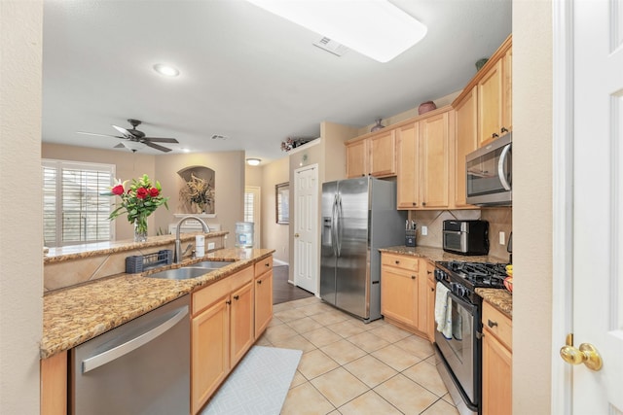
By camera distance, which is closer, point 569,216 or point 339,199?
point 569,216

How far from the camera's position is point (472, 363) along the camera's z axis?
4.75 feet

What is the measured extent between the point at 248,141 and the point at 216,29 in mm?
3066

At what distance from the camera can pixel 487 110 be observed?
192 centimetres

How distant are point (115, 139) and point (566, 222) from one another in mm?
5953

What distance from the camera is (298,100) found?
3.03 m

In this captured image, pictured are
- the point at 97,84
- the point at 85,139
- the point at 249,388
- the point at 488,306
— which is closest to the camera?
the point at 488,306

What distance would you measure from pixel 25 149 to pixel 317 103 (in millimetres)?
2825

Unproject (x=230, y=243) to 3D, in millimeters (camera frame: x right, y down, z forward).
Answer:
(-1787, 792, 5492)

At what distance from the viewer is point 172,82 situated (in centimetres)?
261

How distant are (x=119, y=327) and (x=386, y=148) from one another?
3.09 metres

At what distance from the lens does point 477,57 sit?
2166mm

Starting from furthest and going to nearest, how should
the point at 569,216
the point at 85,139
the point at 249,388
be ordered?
the point at 85,139 > the point at 249,388 > the point at 569,216

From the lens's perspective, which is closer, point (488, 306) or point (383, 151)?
point (488, 306)

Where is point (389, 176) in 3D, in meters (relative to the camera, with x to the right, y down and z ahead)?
(1.04, -0.41, 3.32)

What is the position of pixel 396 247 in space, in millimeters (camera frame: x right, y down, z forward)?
(1054, 494, 3092)

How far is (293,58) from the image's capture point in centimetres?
217

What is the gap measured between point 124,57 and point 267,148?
127 inches

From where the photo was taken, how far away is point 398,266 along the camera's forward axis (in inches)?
110

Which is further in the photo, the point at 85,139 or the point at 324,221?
the point at 85,139

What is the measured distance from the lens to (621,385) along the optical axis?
610 mm

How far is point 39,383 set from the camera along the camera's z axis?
73 centimetres

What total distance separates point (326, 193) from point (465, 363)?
2.43 meters
